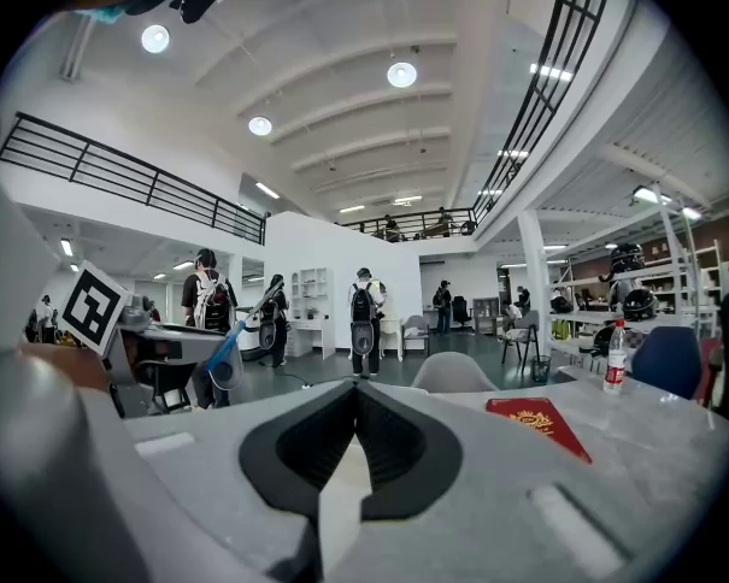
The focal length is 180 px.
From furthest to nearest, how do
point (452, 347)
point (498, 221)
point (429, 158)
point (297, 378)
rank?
point (429, 158) → point (452, 347) → point (498, 221) → point (297, 378)

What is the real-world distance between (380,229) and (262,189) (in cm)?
447.9

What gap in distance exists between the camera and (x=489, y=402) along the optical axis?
15.45 inches

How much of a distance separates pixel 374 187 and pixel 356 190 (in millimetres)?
790

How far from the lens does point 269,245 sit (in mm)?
4503

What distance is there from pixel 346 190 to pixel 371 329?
6.865 metres

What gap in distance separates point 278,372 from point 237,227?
153.91 inches

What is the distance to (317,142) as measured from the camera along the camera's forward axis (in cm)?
484.6

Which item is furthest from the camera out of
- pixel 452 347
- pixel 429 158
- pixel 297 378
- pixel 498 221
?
pixel 429 158

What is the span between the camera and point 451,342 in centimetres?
403.6

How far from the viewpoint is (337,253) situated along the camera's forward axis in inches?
154.54

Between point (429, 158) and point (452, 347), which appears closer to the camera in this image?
point (452, 347)

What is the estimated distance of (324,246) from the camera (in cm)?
400.7

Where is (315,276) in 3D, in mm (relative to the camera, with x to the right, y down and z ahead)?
(-1101, -338, 3967)

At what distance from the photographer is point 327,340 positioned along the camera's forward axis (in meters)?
3.601

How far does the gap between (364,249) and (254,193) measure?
5.019 m

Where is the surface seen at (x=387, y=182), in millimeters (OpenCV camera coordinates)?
(954, -4428, 6770)

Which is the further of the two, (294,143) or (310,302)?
(294,143)

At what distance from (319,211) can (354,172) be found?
2.369 metres

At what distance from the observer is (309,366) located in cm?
292.9

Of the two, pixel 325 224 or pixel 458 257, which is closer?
pixel 325 224

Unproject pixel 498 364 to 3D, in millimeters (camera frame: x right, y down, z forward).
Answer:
(2105, 1133, 2402)

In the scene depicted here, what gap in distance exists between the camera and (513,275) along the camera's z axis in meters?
5.684
